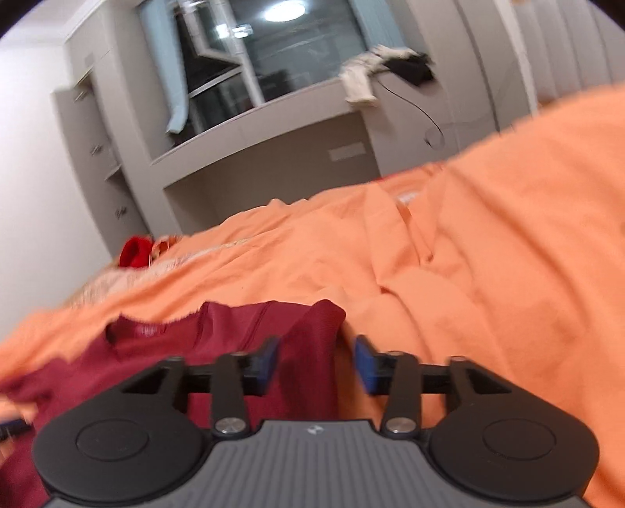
(1) What's the z-distance of pixel 289,30 from the camera? [meters] Use a full sentence.
Solution: The range from the camera to pixel 289,30 is 1.83 m.
(2) Tell me the distance between the camera and pixel 274,236. [meters] Use a full sentence.
Solution: Along the camera's viewing axis, pixel 274,236 is 0.48 m out.
(3) So how far away from us is pixel 490,58 in this picture? [meters] Use a full sentence.
Solution: From the viewpoint of this photo, pixel 490,58 is 1.07 m away.
(4) what depth is pixel 267,210 at
[meters] Use a full sentence.
Solution: Pixel 267,210 has a depth from the camera of 1.15 m.
(5) Depth of pixel 397,71 from the viewer? [meters] Use a full sentence.
Solution: Looking through the camera, pixel 397,71 is about 1.22 m away.
(6) does pixel 243,100 exceed 2.7 m in distance from the camera
Answer yes or no.
Solution: No.
